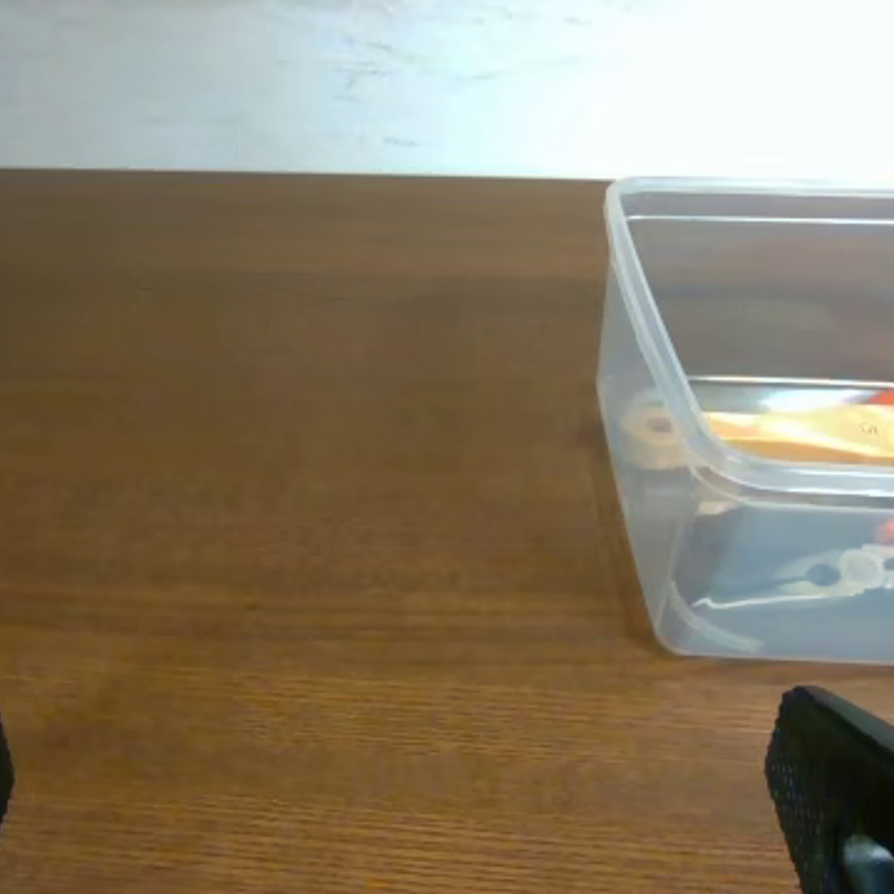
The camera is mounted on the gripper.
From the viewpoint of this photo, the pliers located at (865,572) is 23.3 centimeters away.
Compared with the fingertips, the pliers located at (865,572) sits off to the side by 13.7 centimeters to the right.
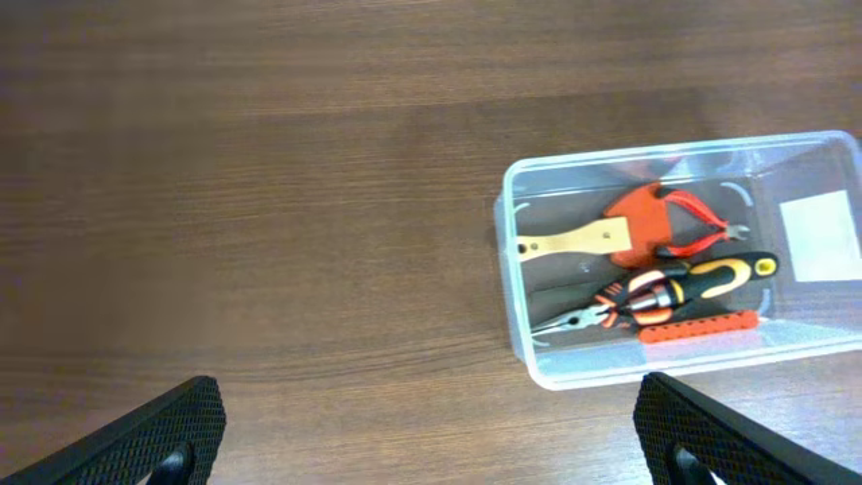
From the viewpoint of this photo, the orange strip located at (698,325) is 43.1 centimeters away.
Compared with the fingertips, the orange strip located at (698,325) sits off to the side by 26.3 centimeters to the right.
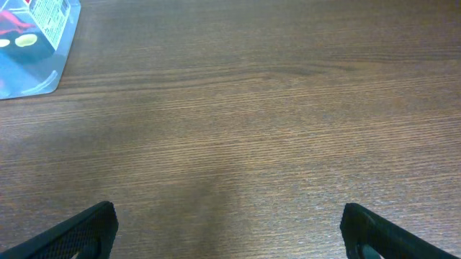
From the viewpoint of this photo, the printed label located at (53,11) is 25.0 centimeters away.
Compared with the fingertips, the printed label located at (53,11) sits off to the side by 19.0 centimeters to the left.
